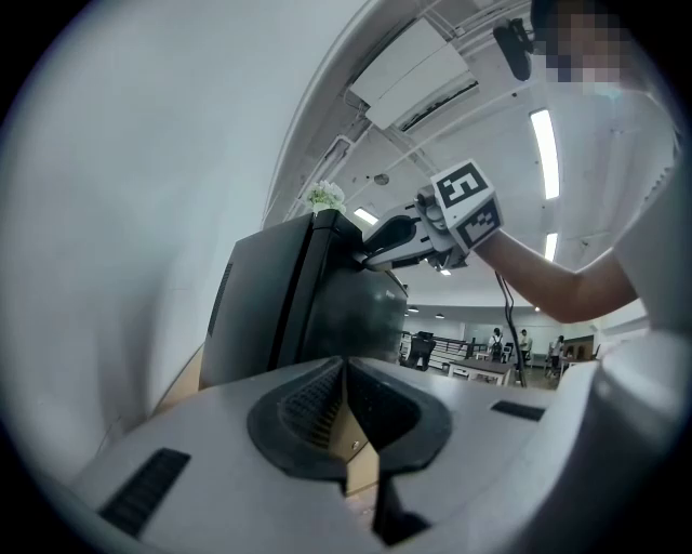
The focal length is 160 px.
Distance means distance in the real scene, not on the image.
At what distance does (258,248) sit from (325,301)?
0.646 ft

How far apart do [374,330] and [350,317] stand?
0.09 m

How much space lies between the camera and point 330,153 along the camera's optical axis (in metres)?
1.67

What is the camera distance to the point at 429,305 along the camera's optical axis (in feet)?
16.78

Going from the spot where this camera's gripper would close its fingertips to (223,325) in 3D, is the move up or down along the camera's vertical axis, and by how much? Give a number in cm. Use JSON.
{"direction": "down", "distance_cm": 4.8}

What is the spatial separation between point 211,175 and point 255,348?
1.435 ft

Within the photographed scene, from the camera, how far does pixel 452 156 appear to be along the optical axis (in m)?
1.81

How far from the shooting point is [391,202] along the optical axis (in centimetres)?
332.3

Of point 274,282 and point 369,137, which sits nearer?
point 274,282

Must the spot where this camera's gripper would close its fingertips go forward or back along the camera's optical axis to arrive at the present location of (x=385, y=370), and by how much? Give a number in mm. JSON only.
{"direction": "back", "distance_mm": 26}

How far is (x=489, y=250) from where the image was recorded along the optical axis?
0.612ft

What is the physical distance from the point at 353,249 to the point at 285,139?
4.169 ft

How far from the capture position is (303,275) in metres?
0.19

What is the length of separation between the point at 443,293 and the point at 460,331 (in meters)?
1.37

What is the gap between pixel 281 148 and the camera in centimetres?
101.9

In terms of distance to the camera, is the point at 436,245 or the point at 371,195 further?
the point at 371,195

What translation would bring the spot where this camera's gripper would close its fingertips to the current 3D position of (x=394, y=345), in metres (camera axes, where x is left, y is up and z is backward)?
(-0.111, -0.113, -0.264)

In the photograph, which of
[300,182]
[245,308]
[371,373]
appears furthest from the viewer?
[300,182]

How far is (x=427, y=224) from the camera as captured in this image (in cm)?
20.0

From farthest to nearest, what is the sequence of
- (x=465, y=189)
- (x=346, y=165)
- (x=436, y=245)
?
(x=346, y=165) → (x=436, y=245) → (x=465, y=189)

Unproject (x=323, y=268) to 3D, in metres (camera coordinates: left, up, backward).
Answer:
(0.026, 0.011, -0.191)

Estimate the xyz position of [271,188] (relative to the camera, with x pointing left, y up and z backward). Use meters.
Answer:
(0.804, 0.976, -1.571)

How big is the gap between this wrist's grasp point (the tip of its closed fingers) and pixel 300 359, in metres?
0.09

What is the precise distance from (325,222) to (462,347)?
19.601 feet

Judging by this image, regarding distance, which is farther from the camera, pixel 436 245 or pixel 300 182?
pixel 300 182

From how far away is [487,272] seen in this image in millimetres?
4305

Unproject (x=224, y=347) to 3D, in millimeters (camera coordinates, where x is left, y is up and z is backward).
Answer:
(238, -138, -263)
